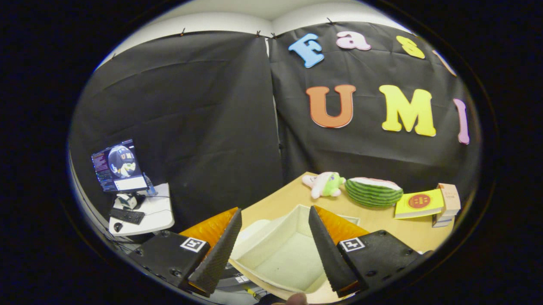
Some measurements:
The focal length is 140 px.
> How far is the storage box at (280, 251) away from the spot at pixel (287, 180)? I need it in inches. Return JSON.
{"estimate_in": 32.5}
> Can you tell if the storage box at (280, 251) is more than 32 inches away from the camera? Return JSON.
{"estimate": false}
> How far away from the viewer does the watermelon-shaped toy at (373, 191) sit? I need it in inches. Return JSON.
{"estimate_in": 17.4}
